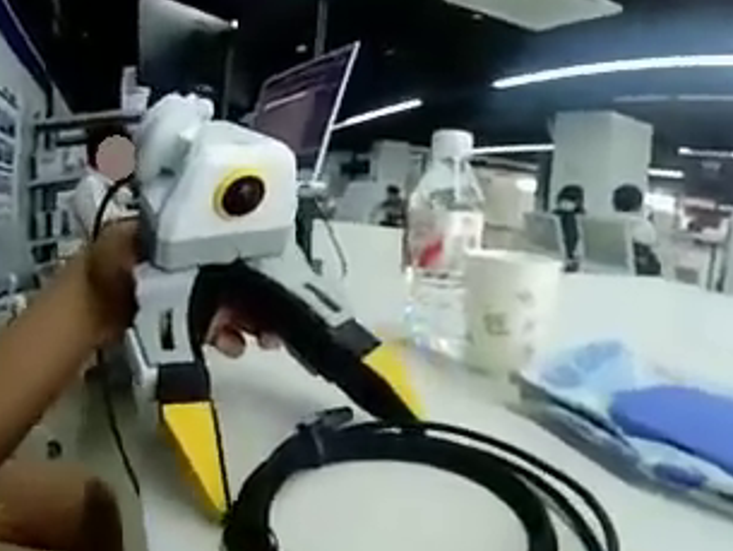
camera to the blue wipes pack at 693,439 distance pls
0.2 metres.
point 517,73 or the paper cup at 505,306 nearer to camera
The paper cup at 505,306.
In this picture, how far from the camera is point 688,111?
4.5 metres.
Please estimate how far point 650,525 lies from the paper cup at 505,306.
0.2 metres.
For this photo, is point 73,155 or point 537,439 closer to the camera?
Point 537,439.
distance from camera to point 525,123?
5.3 metres.
